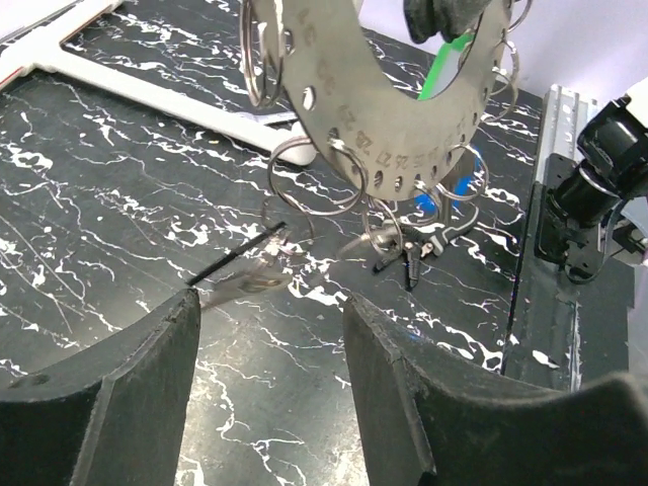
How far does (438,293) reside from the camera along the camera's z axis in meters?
0.465

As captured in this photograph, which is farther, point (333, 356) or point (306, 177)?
point (306, 177)

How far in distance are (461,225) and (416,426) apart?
47.7cm

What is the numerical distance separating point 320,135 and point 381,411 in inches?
2.37

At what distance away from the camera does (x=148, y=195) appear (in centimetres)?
44.7

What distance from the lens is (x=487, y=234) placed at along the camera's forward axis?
1.752 ft

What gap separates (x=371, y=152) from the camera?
10.4cm

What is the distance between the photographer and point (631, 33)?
684 mm

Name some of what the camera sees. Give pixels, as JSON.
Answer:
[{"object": "keyring", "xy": [475, 154]}]

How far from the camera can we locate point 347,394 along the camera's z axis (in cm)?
37.7

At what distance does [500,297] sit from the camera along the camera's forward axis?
483mm

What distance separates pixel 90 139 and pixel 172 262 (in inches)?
7.62

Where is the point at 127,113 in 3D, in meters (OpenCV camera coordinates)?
(-0.239, -0.157, 0.509)

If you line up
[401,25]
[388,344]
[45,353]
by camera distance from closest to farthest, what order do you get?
[388,344] → [45,353] → [401,25]

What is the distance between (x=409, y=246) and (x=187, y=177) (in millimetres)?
253

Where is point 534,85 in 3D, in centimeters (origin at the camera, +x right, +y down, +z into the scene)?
(35.2, -26.5, 77.7)

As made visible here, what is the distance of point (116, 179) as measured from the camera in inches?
17.67
